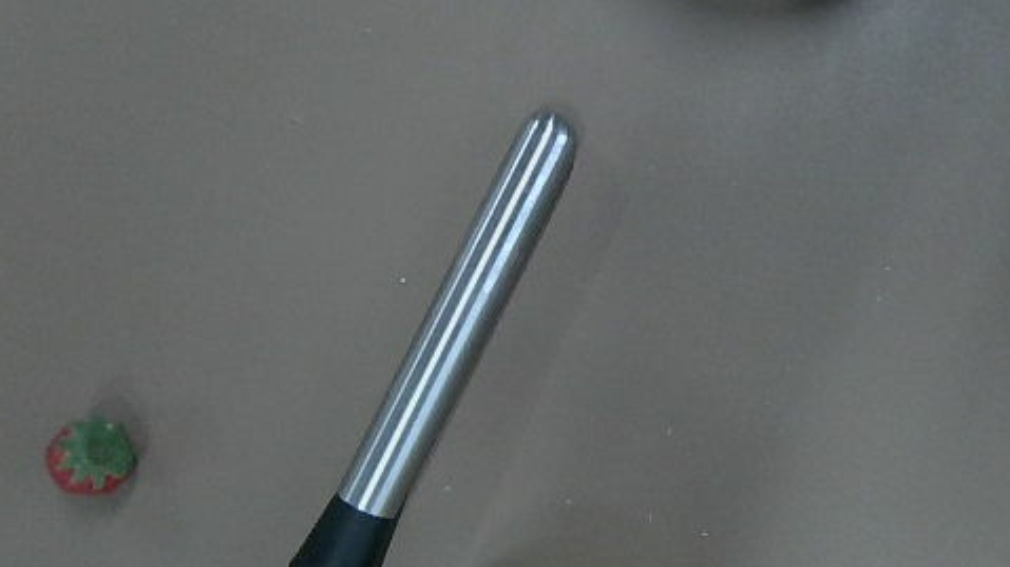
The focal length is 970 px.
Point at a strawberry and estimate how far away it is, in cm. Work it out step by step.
Pixel: (91, 458)
Endpoints: (83, 420), (97, 494)
Size in pixels = √((97 − 83)² + (494 − 420)²) = 75 px
True size ≈ 3.1 cm
Distance from the camera = focal length × true size / size in pixels = 970 × 3.1 / 75 = 40.1 cm
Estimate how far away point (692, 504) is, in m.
0.382
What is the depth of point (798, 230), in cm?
38.5
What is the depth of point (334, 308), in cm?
40.8
